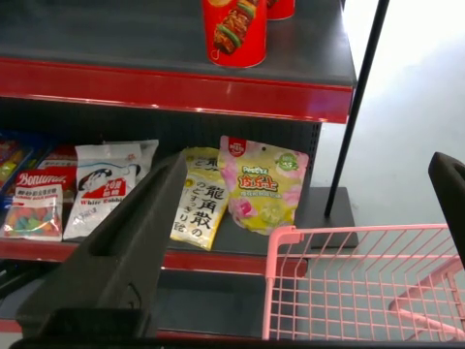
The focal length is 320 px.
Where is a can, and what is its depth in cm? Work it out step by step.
Pixel: (234, 17)
Opposite edges: (205, 33), (265, 33)
Size in pixels = 265 - 205 = 60 px
Actual size: about 6.0 cm
Depth = focal length * actual size / size in pixels = 320 * 6.0 / 60 = 32.0 cm
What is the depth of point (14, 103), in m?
0.777
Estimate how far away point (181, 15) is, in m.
0.438
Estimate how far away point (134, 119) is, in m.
0.784
